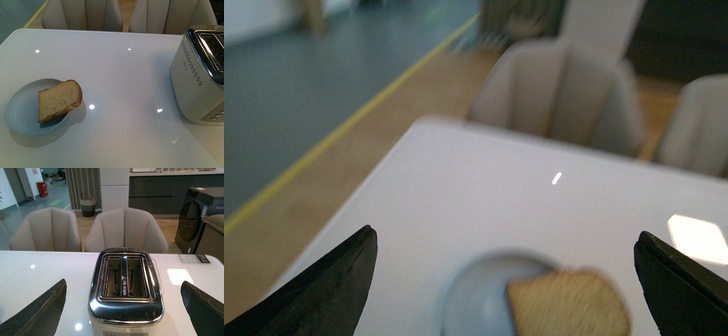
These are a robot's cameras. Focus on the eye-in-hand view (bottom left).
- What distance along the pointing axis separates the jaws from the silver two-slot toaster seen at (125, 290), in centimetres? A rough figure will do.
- 13 cm
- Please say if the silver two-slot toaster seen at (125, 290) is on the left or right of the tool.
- right
